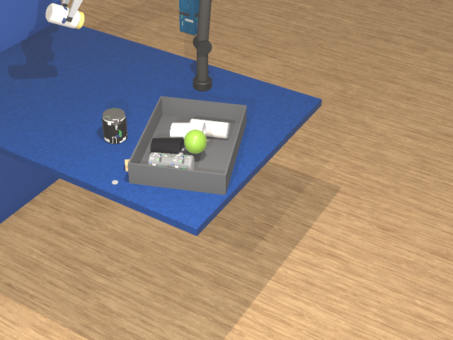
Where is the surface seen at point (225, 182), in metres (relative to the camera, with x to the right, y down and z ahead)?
(-0.003, 0.037, 2.181)

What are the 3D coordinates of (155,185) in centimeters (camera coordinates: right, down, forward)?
(-21.7, 4.6, 223.6)

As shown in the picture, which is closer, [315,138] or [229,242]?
[229,242]

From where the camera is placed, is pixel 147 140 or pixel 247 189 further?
pixel 247 189

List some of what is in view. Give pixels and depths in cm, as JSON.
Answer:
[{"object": "jar", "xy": [61, 15], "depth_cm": 233.7}, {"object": "can", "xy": [172, 160], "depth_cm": 222.1}]

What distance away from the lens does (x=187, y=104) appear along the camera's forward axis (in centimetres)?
251.5

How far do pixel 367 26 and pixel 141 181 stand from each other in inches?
121.84

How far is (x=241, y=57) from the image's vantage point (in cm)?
452.8

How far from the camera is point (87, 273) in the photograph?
300.8 centimetres

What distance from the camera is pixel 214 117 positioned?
2.527 m

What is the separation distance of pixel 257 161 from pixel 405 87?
7.150 feet

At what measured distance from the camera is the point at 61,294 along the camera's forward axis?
291.4cm

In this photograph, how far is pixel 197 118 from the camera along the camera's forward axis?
8.343 ft

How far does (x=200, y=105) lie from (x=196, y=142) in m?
0.266

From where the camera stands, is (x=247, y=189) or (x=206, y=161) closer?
(x=206, y=161)

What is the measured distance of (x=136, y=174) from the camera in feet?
7.298

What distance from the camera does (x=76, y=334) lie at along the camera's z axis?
275.1 centimetres

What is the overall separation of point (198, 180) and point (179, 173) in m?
0.060
